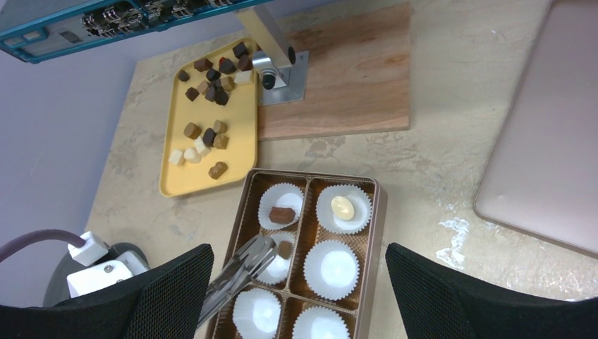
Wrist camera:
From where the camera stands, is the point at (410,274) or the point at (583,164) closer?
The point at (410,274)

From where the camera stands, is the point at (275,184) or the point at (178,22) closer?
The point at (178,22)

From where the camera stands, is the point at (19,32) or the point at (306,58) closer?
The point at (19,32)

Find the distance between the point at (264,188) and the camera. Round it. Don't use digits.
Forty-seven centimetres

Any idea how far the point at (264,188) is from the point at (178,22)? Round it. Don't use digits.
Twenty-six centimetres

